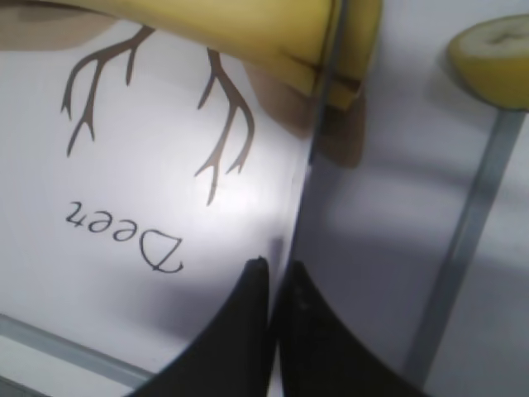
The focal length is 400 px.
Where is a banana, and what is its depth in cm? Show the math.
Pixel: (489, 54)
Edges: (488, 21), (488, 101)
Size in pixels = 101 − 21 = 80 px
Real size ≈ 2.3 cm
Depth = focal length × real size ÷ size in pixels = 400 × 2.3 ÷ 80 = 11.5 cm
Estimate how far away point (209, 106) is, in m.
0.138
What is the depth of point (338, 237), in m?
0.138
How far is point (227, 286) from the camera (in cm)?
14.3
